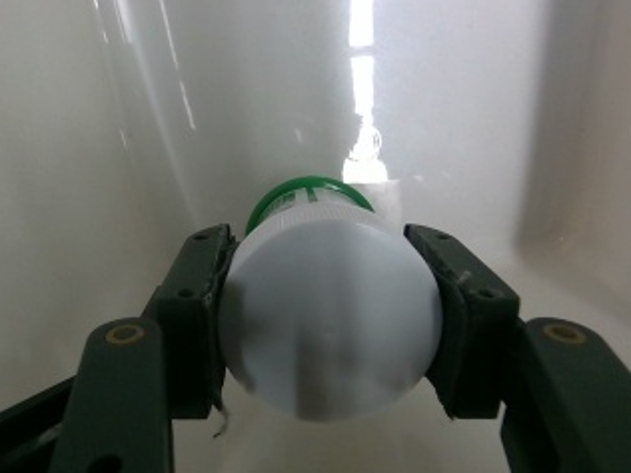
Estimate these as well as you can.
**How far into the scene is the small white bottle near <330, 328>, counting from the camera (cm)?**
7.9

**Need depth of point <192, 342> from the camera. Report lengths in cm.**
7.3

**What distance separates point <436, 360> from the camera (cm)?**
8.4

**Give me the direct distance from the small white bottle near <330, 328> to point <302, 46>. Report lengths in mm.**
89

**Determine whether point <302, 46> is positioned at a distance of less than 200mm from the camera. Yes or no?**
yes

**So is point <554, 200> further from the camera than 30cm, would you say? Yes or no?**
no

